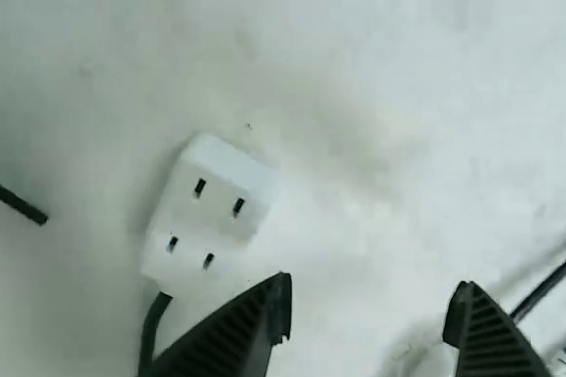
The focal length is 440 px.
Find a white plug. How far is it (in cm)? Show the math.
Location: (218, 195)
Opposite edges: (160, 201), (248, 242)
Size in pixels = √((248 - 160)² + (242 - 201)²) = 97 px
Real size ≈ 3.1 cm
Distance = focal length · real size / size in pixels = 440 · 3.1 / 97 = 14.1 cm
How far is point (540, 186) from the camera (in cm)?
14.8
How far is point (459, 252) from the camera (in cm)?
16.1
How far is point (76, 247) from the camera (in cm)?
15.9
